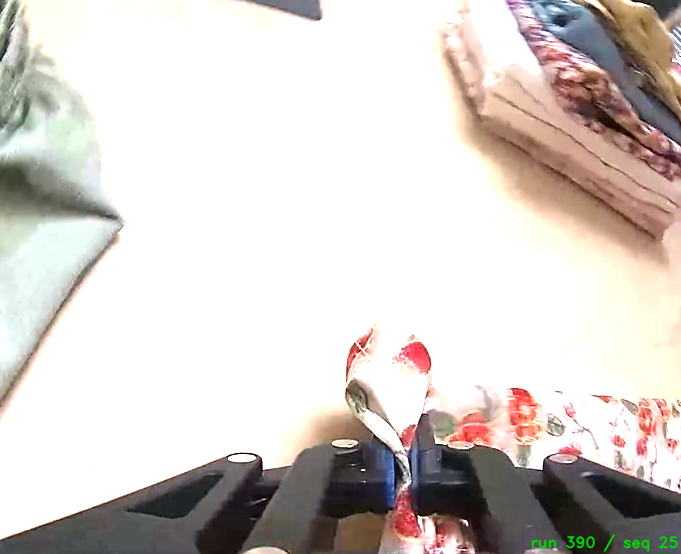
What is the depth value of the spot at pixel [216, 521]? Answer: Maybe 7.0 cm.
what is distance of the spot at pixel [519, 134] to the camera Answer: Maybe 32.9 cm.
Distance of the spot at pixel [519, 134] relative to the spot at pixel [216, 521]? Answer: That's roughly 33.6 cm.
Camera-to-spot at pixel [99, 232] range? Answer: I'd estimate 15.2 cm.
